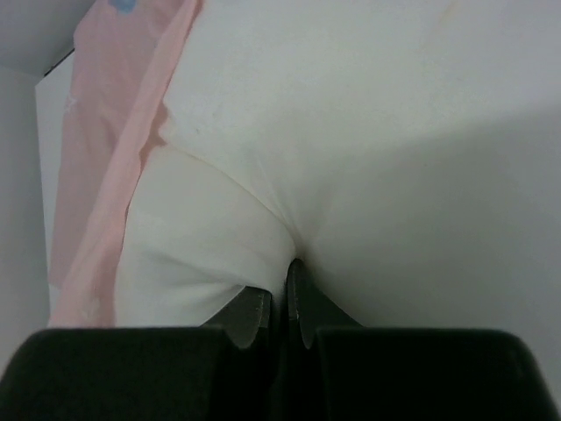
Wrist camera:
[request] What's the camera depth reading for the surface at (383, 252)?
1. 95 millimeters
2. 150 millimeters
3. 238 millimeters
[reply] 2.
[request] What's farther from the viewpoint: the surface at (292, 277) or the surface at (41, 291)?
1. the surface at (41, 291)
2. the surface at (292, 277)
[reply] 1.
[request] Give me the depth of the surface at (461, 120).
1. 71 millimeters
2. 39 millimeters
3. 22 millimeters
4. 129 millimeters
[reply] 4.
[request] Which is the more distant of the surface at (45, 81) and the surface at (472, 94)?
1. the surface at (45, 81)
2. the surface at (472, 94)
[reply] 1.
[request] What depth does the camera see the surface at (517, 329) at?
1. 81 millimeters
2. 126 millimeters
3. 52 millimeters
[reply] 2.
